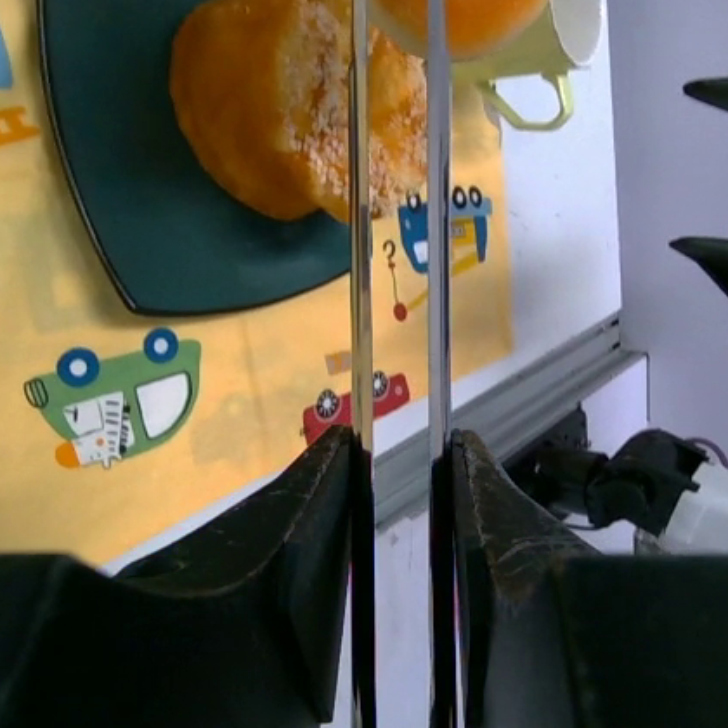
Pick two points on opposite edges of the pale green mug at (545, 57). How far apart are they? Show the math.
True size: about 9.9 cm
Edges: (495, 109), (602, 0)
Size in the image = sqrt((602 - 495)^2 + (109 - 0)^2) = 153 px
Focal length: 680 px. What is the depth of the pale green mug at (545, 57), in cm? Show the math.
Depth = focal length * true size / size in the image = 680 * 9.9 / 153 = 44.0 cm
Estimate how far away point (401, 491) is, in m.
0.511
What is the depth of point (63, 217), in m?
0.300
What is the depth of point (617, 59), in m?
0.792
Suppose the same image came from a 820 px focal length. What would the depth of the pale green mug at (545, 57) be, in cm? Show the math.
Depth = focal length * true size / size in the image = 820 * 9.9 / 153 = 53.1 cm
